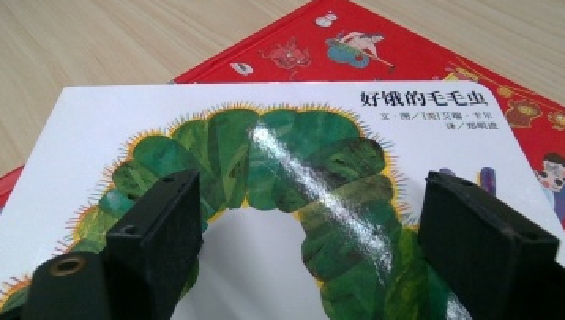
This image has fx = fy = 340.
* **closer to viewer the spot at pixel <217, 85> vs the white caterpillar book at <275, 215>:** the white caterpillar book at <275, 215>
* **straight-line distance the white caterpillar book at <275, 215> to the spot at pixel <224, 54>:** 11cm
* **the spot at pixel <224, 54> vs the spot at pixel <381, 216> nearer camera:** the spot at pixel <381, 216>
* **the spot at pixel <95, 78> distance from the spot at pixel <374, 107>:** 15cm
